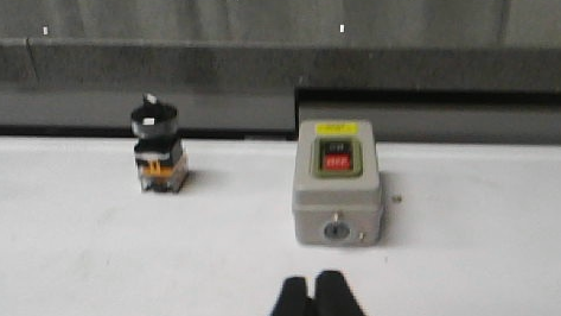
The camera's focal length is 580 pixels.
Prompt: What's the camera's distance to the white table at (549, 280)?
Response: The white table at (549, 280) sits about 36.7 centimeters away.

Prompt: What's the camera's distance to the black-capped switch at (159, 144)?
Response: The black-capped switch at (159, 144) sits about 43.4 centimeters away.

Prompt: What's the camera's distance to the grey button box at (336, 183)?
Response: The grey button box at (336, 183) sits about 37.6 centimeters away.

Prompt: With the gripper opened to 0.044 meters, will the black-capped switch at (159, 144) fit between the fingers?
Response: Yep.

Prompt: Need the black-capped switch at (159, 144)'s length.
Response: It measures roughly 7.5 centimeters.

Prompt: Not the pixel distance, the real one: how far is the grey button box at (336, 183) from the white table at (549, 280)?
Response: Straight line: 14.6 centimeters.

